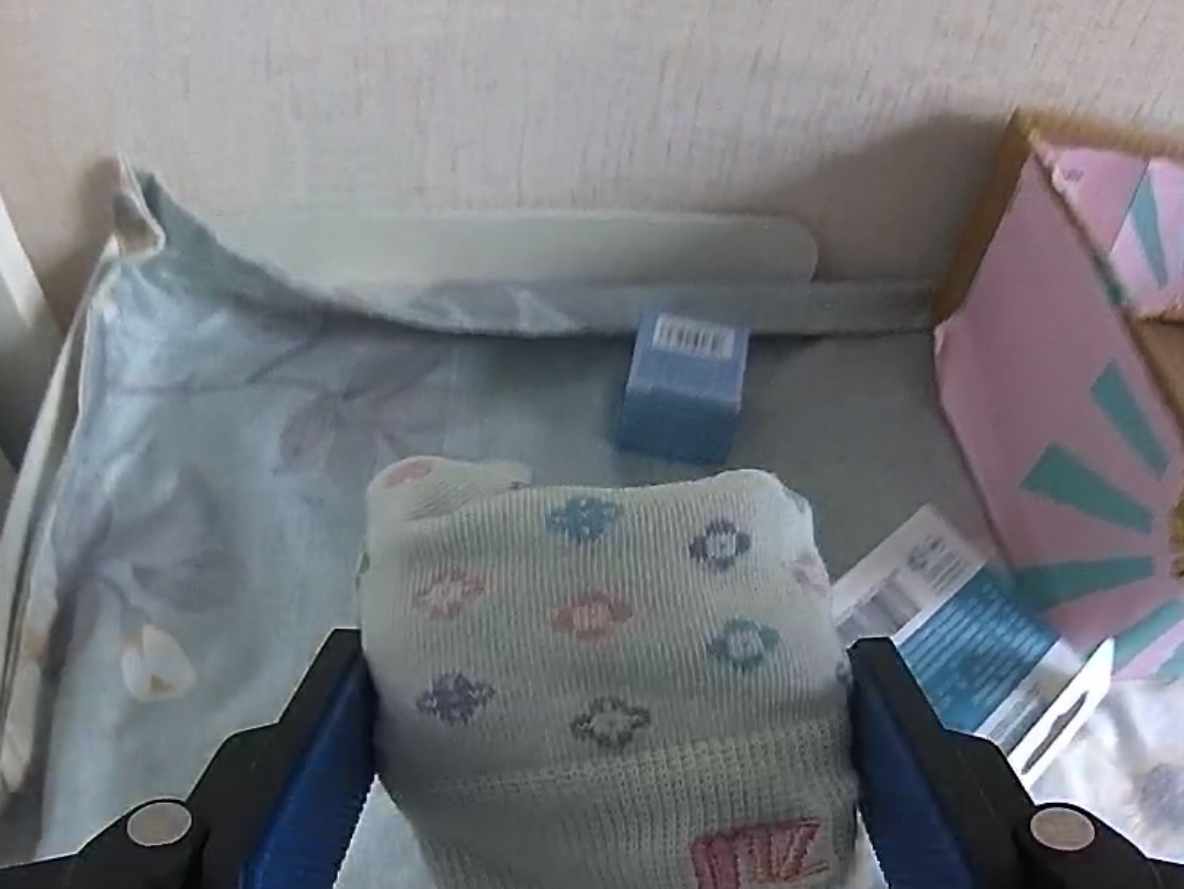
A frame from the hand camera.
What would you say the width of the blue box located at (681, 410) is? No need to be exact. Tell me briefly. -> 4 cm or so.
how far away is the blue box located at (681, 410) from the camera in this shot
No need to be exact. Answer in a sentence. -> The depth is 31 cm.
